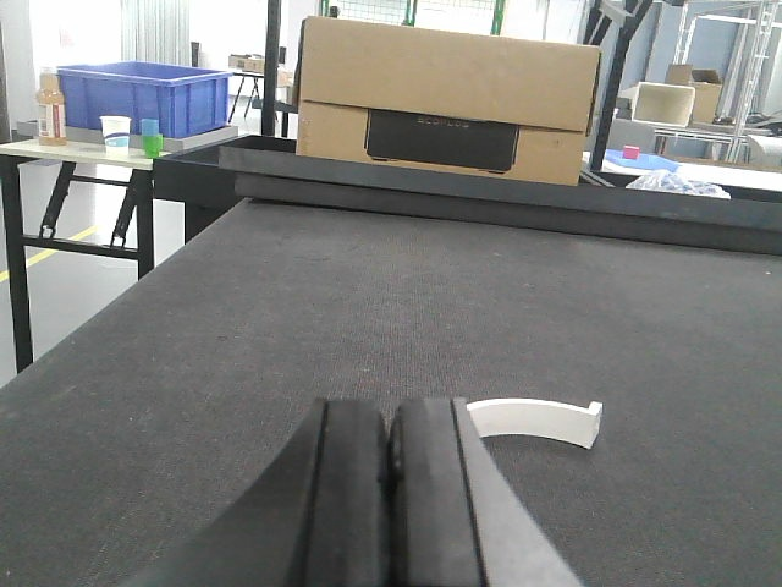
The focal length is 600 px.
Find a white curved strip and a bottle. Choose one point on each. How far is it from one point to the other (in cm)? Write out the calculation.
White curved strip: at (566, 422), depth: about 41.6 cm
Bottle: at (50, 97), depth: about 146.6 cm
Gap across the image: about 105.0 cm
Depth gap = 146.6 - 41.6 = 105.0 cm
Total distance = sqrt(gap across the image^2 + depth gap^2) = sqrt(105.0^2 + 105.0^2) = 148.5 cm
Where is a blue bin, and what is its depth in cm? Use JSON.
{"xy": [186, 98], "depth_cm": 162.4}
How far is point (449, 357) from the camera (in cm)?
52.3
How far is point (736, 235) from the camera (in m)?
0.98
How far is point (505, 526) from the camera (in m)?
0.08
